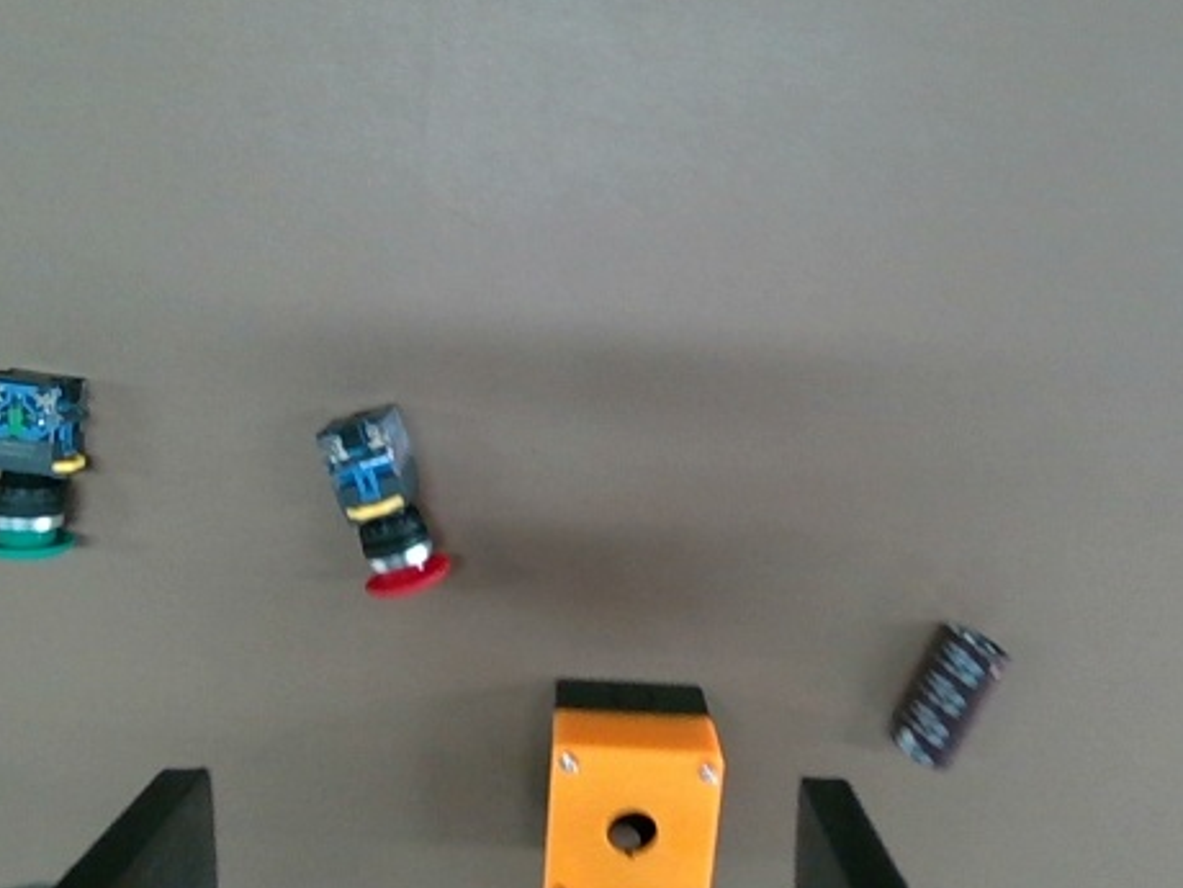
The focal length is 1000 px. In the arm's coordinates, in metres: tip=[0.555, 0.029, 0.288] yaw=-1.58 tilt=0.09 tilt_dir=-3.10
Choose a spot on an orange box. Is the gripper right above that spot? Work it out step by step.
Orange box: at (633, 835)
Spot straight below the gripper: (546, 442)
Offset right in the image: about 0.036 m
Offset up in the image: about -0.165 m
Image right, in the arm's axes = (cos(yaw), sin(yaw)) = (cos(-1.58), sin(-1.58)) = (-0.009, -1.000)
Image up, in the arm's axes = (-sin(yaw), cos(yaw)) = (1.000, -0.009)
Move = offset right * image right + offset up * image up = 0.036 * (-0.009, -1.000) + (-0.165) * (1.000, -0.009) = (-0.165, -0.035) m
Target = tip + move = (0.555, 0.029) + (-0.165, -0.035) = (0.390, -0.006) m
Distance to move = sqrt((-0.165)^2 + (-0.035)^2) = 0.169 m
Lined up (within 0.02 m)? 0.169 >= 0.02, so no
